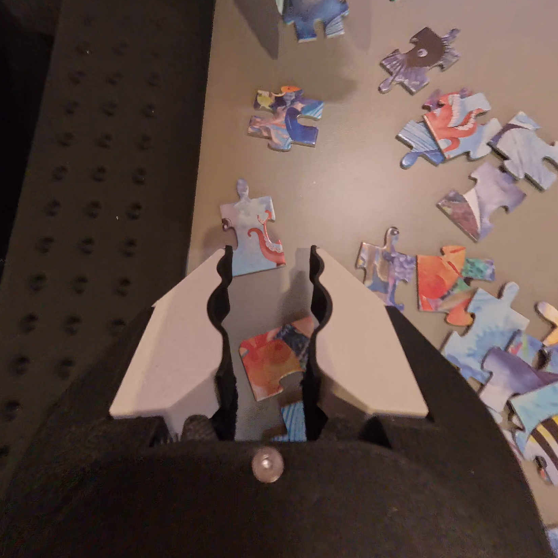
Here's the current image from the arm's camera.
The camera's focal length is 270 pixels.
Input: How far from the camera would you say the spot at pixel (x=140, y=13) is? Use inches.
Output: 6.8 in.
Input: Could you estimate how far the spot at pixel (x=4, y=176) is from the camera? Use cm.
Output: 15.3 cm.
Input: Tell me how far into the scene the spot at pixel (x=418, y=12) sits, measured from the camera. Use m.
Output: 0.202 m.
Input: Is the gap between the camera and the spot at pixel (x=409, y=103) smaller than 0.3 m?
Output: Yes.
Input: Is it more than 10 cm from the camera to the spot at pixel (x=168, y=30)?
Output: Yes.
